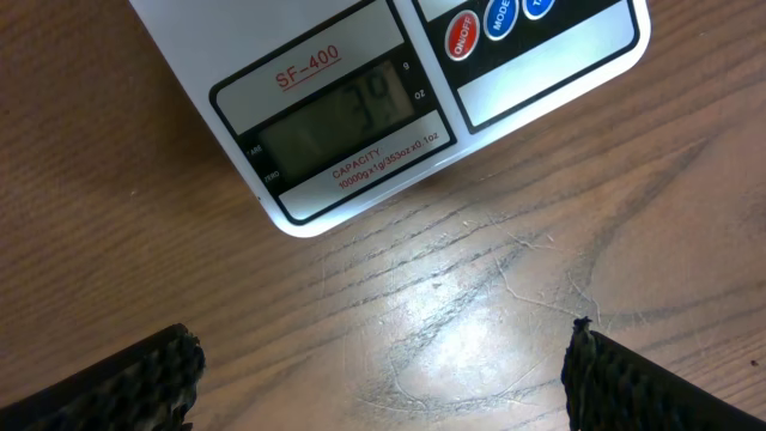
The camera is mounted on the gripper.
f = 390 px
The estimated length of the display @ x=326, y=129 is 2 inches.
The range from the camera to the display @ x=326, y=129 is 5 inches.
